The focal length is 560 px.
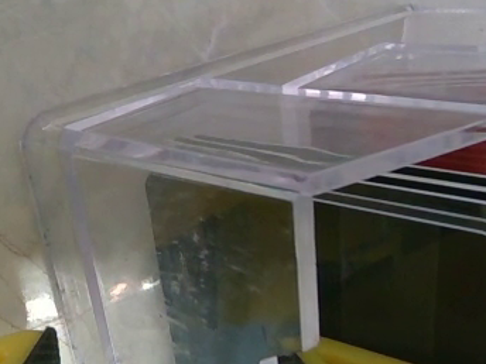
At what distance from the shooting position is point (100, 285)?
0.104m

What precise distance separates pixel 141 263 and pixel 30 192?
2.9 centimetres

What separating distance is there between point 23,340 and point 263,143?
4.8cm

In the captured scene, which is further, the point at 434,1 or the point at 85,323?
the point at 434,1

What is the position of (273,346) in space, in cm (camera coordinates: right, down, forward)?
(0.5, 2.7, 9.5)

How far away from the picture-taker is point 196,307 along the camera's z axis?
11.0 centimetres

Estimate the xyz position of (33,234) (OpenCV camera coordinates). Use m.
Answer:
(-0.036, 0.009, 0.092)

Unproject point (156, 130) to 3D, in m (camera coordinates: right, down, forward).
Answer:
(-0.016, -0.009, 0.098)

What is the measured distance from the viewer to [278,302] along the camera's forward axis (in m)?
0.092

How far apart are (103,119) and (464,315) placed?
0.201 feet

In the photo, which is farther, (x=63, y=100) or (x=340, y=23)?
(x=340, y=23)

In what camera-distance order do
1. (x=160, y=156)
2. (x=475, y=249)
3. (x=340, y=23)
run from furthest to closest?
(x=340, y=23) > (x=160, y=156) > (x=475, y=249)

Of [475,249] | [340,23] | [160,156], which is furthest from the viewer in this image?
[340,23]

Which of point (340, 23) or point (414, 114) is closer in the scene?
point (414, 114)

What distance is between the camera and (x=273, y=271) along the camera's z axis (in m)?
0.089

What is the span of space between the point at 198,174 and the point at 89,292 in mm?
33

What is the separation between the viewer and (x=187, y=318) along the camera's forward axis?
0.114m

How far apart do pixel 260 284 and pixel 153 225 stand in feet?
0.086

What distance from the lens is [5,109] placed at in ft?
0.270

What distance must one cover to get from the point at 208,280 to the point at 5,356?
39 mm

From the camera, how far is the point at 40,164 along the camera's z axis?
0.290 ft

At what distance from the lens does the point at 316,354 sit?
0.083 meters

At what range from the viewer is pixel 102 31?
0.291 feet
